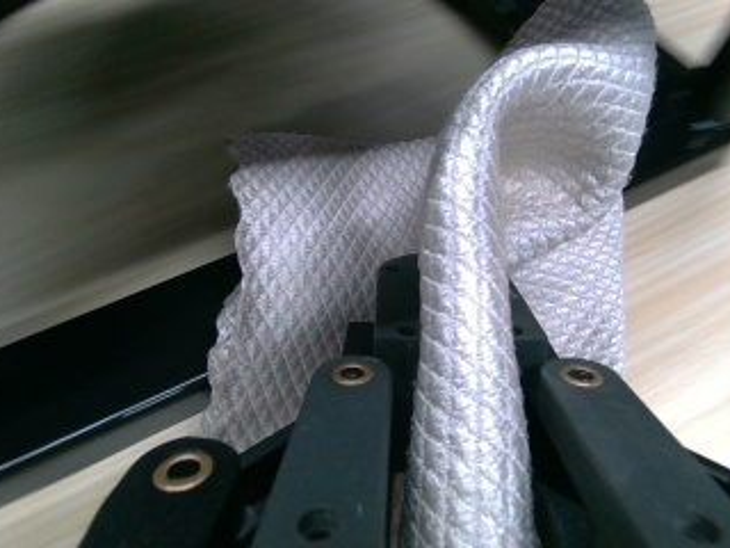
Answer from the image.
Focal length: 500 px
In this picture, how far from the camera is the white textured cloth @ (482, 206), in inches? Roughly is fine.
Estimated at 3 inches.
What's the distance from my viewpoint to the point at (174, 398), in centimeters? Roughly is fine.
Roughly 11 centimeters.
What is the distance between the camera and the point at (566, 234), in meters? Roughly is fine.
That's 0.11 meters.
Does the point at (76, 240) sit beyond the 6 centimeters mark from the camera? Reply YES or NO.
YES.
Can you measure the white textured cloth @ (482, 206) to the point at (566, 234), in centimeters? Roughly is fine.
Around 4 centimeters.
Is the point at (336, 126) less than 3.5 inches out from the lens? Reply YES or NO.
NO.
